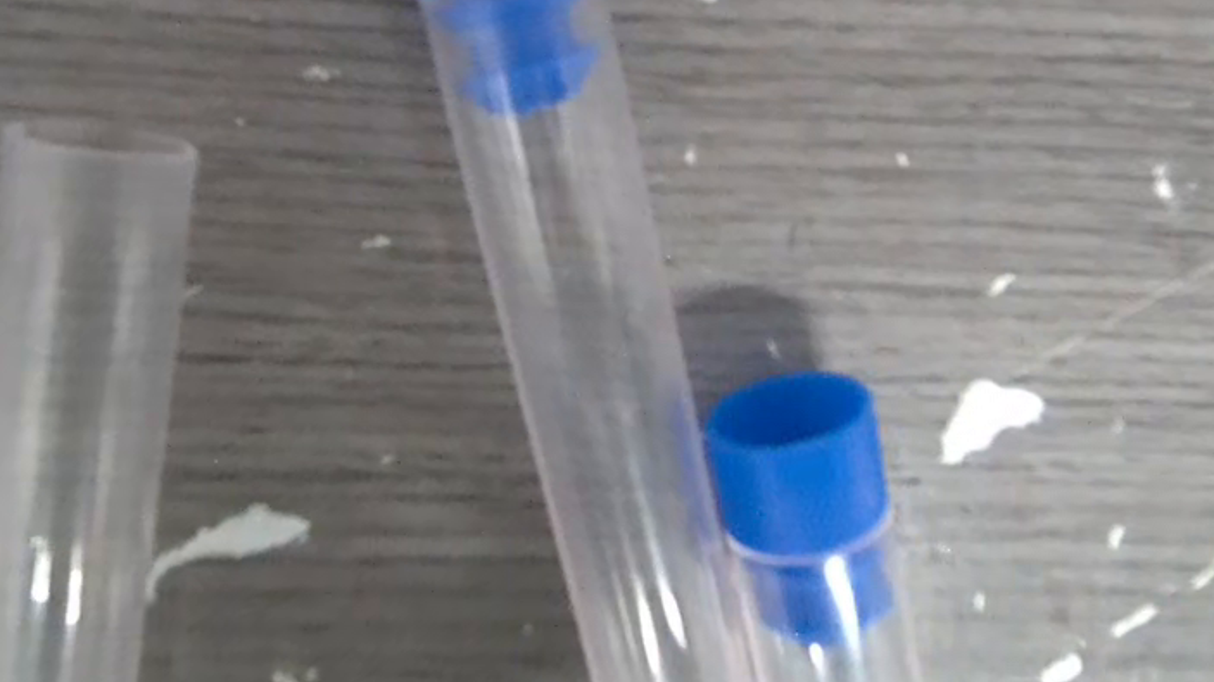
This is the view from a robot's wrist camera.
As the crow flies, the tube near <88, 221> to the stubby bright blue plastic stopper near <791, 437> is 64 millimeters.
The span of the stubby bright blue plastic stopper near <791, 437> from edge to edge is 14 millimeters.
